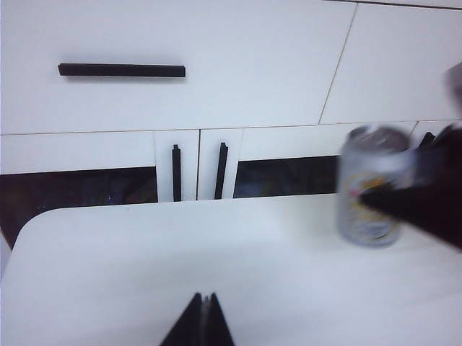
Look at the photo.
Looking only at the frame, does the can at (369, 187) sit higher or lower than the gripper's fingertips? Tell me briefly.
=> In the frame, the can at (369, 187) appears higher than the gripper's fingertips.
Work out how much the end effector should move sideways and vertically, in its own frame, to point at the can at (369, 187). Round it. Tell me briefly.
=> Shift 5 inches to the right and 3 inches down.
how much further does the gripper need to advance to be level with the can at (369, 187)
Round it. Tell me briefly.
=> Approx. 7 inches.
